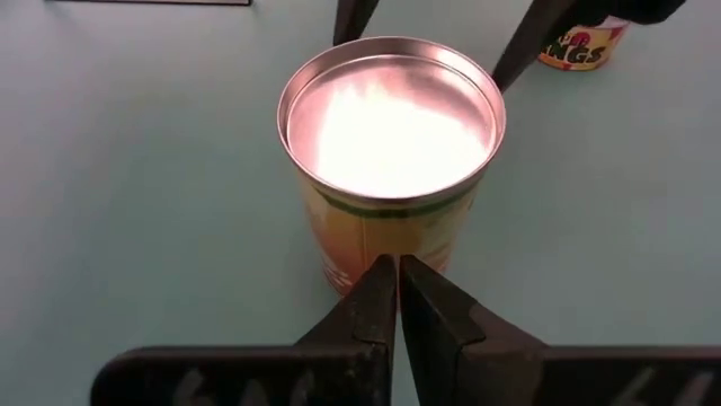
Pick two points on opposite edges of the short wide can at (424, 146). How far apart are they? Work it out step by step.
Actual size ≈ 6.3 cm
Endpoints: (300, 188), (505, 120)
Size in pixels = √((505 − 300)² + (188 − 120)²) = 216 px
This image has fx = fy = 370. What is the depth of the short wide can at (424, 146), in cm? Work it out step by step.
Depth = focal length × actual size ÷ size in pixels = 370 × 6.3 ÷ 216 = 10.8 cm
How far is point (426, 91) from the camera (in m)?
0.115
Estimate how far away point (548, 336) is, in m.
0.164
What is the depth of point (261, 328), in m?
0.171
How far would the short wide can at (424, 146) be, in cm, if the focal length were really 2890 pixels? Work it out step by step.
Depth = focal length × actual size ÷ size in pixels = 2890 × 6.3 ÷ 216 = 84.3 cm
